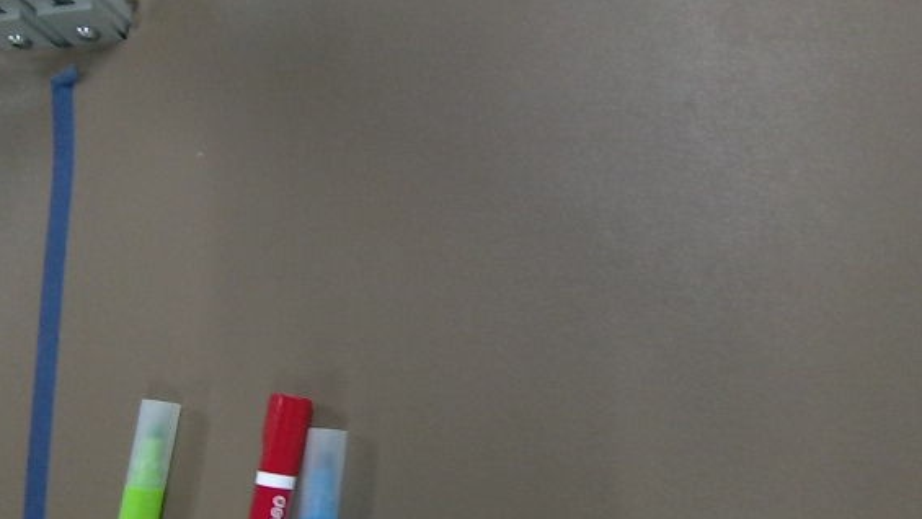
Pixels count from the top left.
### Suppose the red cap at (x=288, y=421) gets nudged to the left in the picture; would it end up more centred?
no

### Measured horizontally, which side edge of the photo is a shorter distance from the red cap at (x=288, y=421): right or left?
left

